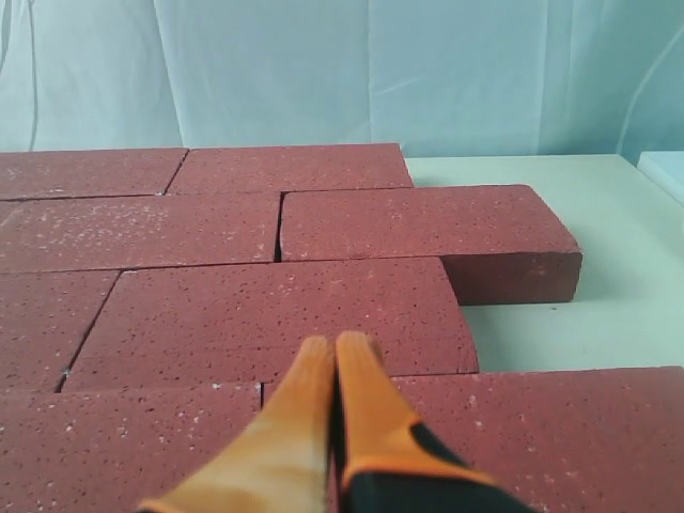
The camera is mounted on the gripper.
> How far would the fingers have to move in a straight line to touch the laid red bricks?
~23.0 cm.
